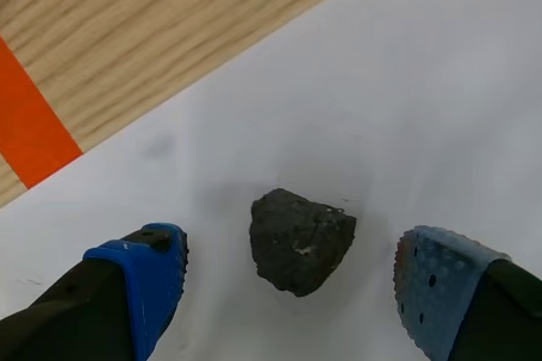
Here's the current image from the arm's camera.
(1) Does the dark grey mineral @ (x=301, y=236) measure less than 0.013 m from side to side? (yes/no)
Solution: No.
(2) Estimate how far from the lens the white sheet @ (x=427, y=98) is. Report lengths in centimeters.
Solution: Approximately 10.8 cm.
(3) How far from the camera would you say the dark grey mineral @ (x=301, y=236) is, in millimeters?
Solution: Approximately 107 mm.
